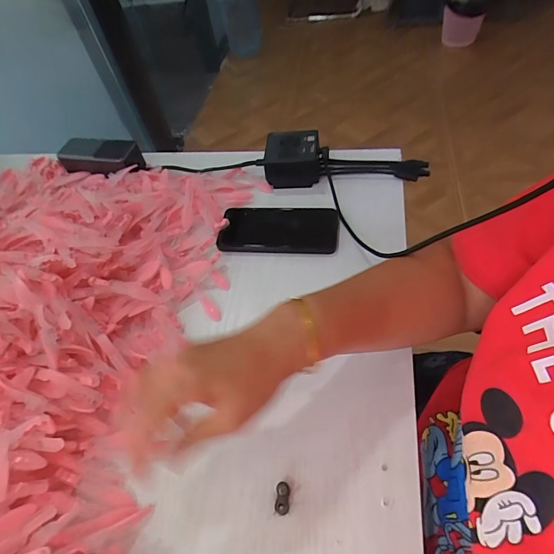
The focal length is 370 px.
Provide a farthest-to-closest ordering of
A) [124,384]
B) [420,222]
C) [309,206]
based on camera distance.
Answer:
[420,222], [309,206], [124,384]

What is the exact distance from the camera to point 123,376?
37.4 cm

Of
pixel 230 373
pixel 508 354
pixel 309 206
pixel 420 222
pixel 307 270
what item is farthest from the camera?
pixel 420 222

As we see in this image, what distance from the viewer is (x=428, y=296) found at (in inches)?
12.16

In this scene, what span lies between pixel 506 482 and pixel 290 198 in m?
0.41

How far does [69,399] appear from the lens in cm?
35.1

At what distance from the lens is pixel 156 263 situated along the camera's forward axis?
0.45 metres

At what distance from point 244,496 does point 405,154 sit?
79.94 inches

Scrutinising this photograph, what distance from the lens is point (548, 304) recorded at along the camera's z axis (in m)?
0.24

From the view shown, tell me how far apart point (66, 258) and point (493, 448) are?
436 mm

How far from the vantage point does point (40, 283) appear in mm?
418

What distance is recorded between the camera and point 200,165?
2.166 feet

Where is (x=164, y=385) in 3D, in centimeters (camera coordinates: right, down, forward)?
(-7.5, 7.2, 24.3)

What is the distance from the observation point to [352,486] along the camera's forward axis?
316 millimetres

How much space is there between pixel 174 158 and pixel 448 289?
0.52 meters

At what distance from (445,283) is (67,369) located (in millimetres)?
365

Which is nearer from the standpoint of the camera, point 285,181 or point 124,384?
point 124,384

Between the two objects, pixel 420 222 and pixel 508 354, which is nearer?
pixel 508 354

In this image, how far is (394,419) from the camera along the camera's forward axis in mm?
344

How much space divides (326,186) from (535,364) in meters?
0.38

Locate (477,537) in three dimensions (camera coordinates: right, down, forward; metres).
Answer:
(0.136, 0.178, 0.250)

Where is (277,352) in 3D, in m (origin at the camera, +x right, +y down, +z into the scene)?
(0.000, 0.052, 0.253)

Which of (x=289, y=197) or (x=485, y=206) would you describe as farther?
(x=485, y=206)
